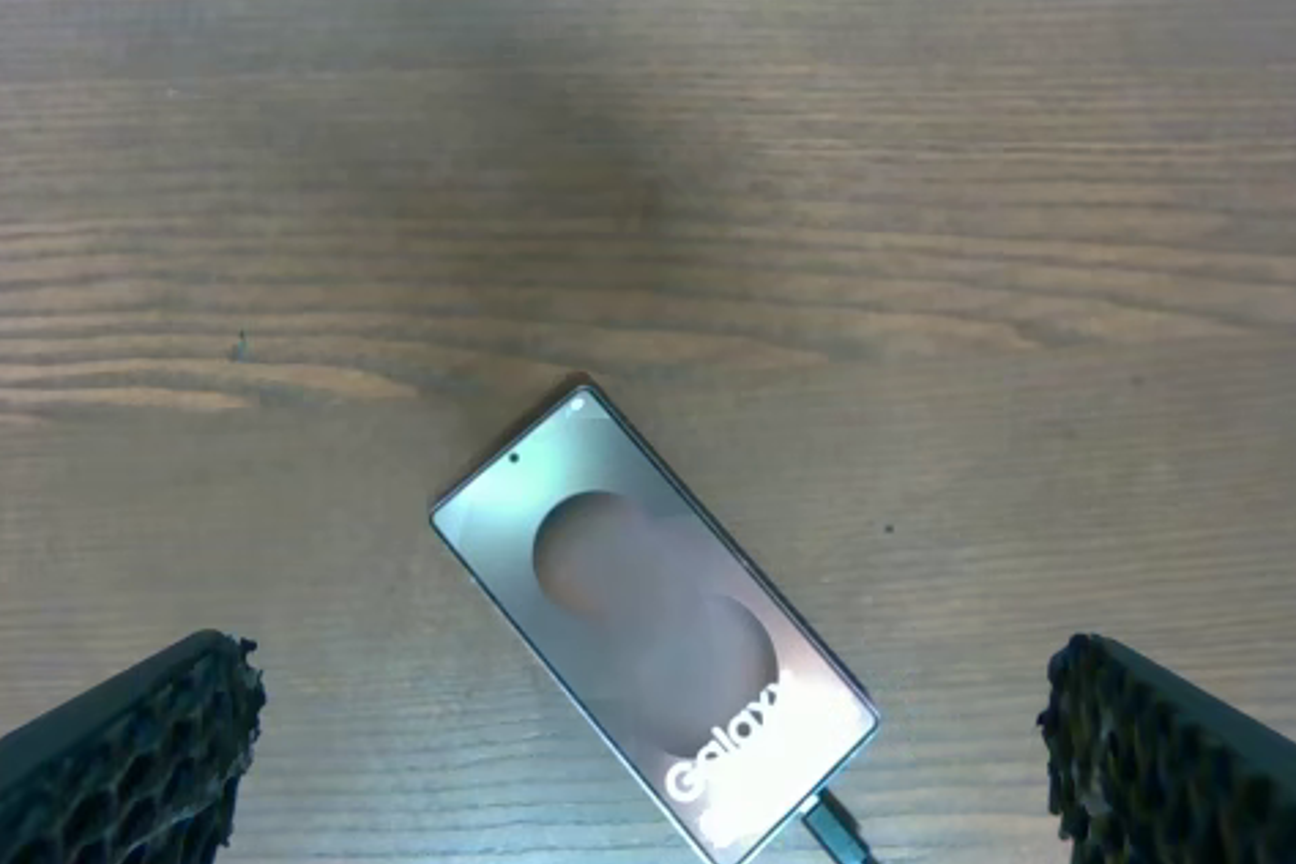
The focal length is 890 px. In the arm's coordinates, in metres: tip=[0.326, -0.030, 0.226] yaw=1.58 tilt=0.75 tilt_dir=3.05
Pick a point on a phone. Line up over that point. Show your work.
Phone: at (728, 712)
Spot straight below the gripper: (599, 655)
Gap right in the picture ≈ 0.046 m
Gap up in the picture ≈ -0.018 m
Picture right, in the arm's axes = (cos(yaw), sin(yaw)) = (cos(1.58), sin(1.58)) = (-0.009, 1.000)
Picture up, in the arm's axes = (-sin(yaw), cos(yaw)) = (-1.000, -0.009)
Move = gap right · picture right + gap up · picture up = 0.046 · (-0.009, 1.000) + (-0.018) · (-1.000, -0.009) = (0.018, 0.046) m
Goal = tip + move = (0.326, -0.030) + (0.018, 0.046) = (0.344, 0.016) m
Length of the move = √(0.018² + 0.046²) = 0.049 m
Already lined up (within 0.02 m)? 0.049 ≥ 0.02, so no
